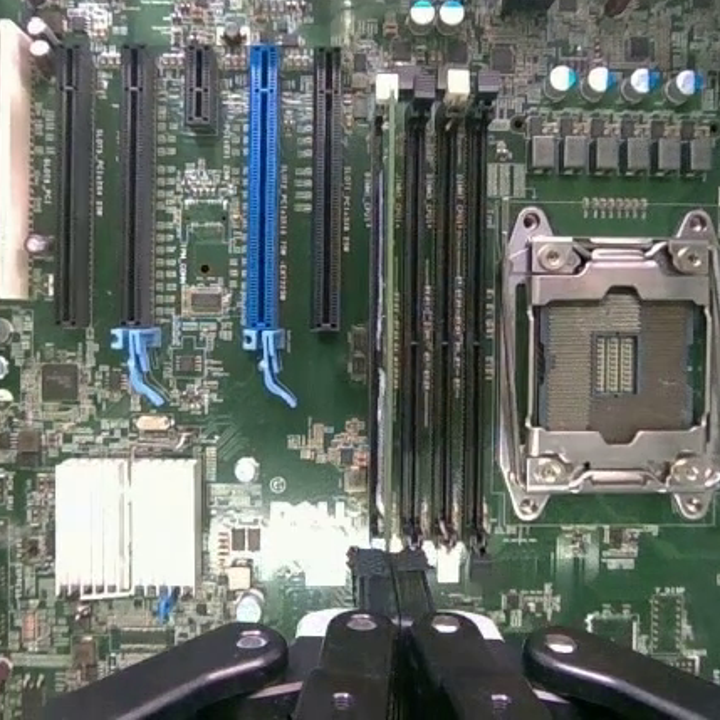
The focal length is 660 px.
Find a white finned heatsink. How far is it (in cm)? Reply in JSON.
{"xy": [128, 517], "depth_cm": 20.8}
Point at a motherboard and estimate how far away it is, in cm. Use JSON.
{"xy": [396, 232], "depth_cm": 21.7}
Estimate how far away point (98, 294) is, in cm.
21.6
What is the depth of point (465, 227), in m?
0.22
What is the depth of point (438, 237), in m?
0.22
